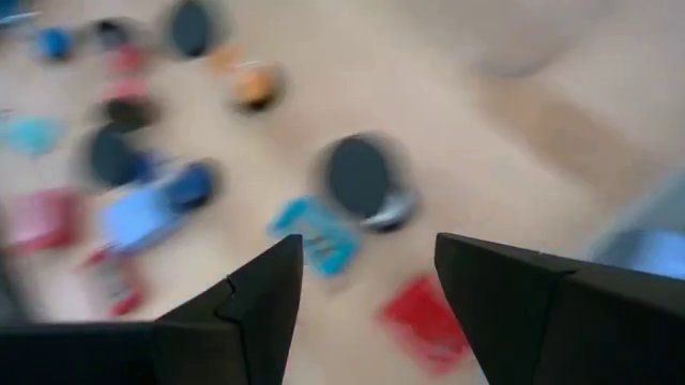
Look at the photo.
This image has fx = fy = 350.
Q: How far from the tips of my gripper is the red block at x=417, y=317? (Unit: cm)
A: 15.2
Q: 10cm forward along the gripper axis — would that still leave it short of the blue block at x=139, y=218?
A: Yep
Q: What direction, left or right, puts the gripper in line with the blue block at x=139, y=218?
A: left
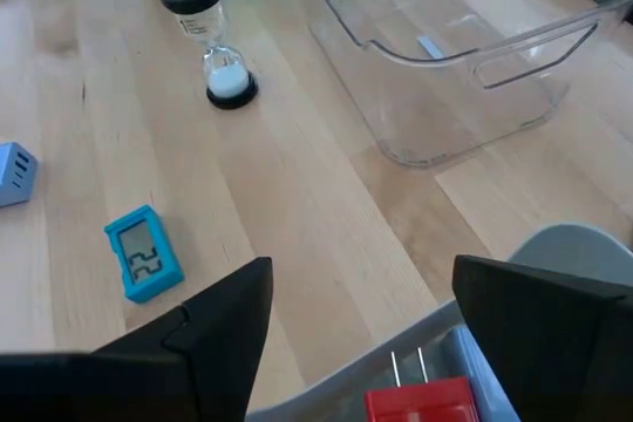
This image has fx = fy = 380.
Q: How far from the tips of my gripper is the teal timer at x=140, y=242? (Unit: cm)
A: 21.5
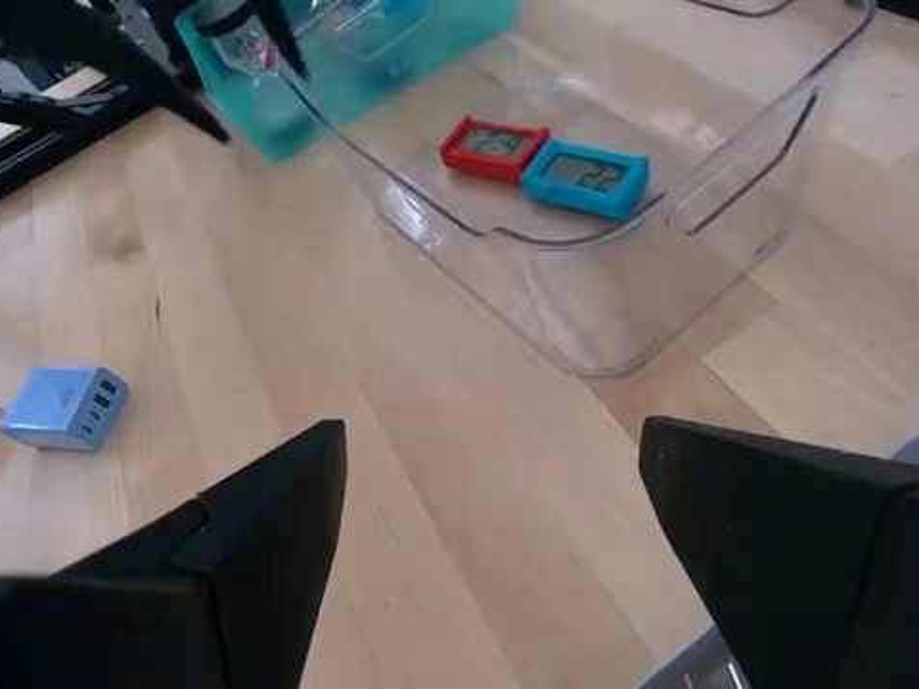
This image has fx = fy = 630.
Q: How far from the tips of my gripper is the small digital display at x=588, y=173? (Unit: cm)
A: 27.1
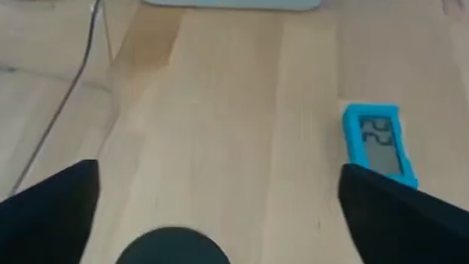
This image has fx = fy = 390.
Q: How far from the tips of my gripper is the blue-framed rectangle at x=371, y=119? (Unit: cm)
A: 20.8
